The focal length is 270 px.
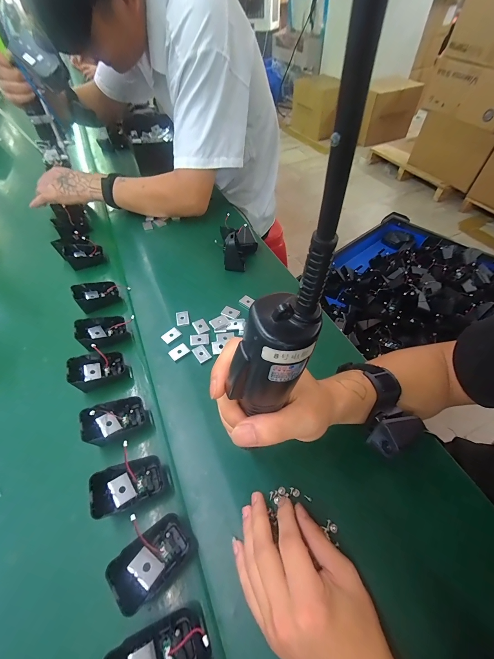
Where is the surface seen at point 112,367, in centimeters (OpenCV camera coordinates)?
(-19.6, 5.6, 38.8)

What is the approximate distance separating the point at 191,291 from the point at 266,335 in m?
0.39

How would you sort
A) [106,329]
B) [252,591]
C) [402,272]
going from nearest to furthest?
[252,591], [106,329], [402,272]

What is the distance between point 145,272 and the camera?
53.2 cm

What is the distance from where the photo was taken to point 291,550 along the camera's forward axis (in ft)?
0.69

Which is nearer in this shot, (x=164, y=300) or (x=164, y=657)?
(x=164, y=657)

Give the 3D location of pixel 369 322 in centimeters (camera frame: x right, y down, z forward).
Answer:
(32.0, -1.8, 69.4)

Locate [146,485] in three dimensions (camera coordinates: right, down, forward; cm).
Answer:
(-11.1, 17.2, 29.4)

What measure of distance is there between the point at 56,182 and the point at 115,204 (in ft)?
0.43

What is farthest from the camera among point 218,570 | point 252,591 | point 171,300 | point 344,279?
point 344,279

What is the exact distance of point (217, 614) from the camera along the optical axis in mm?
238

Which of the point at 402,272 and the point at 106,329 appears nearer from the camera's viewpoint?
the point at 106,329

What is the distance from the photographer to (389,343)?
695mm

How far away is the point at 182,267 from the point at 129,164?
516 mm

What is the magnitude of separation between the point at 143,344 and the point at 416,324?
2.179 ft

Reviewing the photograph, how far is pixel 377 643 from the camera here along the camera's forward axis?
18.7 cm

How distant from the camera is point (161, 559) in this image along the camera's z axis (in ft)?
0.83

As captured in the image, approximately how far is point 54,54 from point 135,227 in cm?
29.4

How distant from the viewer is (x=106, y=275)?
0.55 m

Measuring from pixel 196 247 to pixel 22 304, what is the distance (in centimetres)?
65.8

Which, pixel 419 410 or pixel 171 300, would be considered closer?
pixel 419 410

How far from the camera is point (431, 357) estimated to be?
320mm

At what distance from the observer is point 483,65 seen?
1457mm
